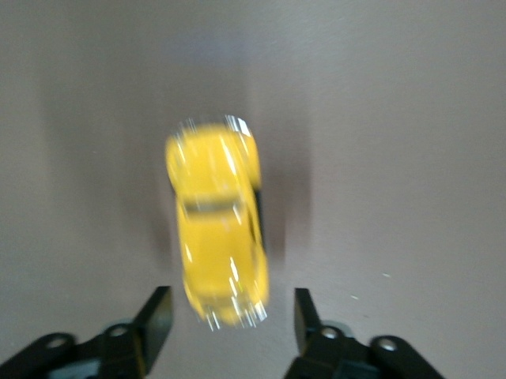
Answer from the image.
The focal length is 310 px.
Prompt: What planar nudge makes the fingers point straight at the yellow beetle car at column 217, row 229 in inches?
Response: Left: 0 inches, up: 2 inches.

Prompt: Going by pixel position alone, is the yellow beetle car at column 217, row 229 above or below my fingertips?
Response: Above.

